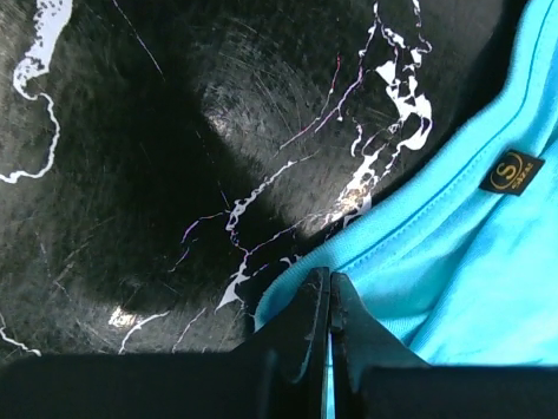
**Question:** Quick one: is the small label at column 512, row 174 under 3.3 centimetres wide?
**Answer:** yes

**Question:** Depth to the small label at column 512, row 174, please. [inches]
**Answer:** About 6.2 inches from the camera.

